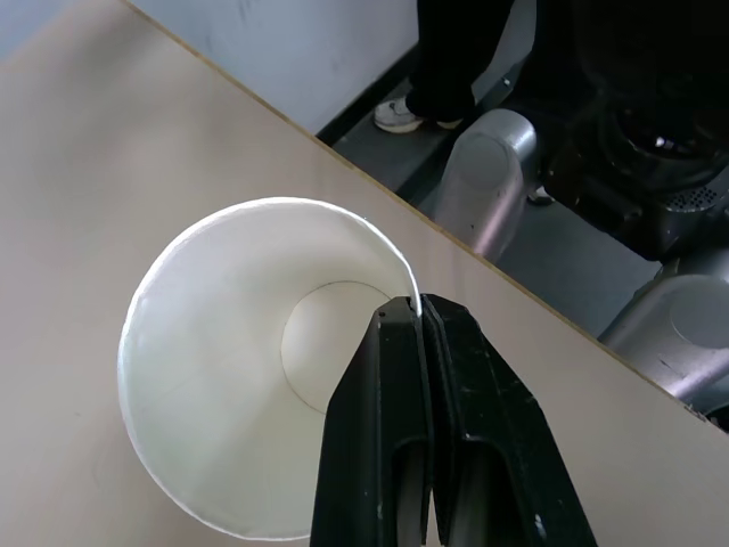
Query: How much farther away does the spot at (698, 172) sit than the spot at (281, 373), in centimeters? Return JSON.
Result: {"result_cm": 22.0}
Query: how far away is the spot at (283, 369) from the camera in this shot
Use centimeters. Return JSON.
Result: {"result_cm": 15.6}
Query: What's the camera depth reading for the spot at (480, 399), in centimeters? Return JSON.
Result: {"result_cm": 6.4}
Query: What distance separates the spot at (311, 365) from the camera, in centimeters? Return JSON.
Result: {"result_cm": 15.4}
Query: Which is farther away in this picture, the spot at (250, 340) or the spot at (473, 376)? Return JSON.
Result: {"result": "spot at (250, 340)"}
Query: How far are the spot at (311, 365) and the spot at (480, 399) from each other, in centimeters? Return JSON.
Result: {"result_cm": 9.8}
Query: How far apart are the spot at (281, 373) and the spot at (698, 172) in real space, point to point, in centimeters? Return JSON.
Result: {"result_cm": 39.8}
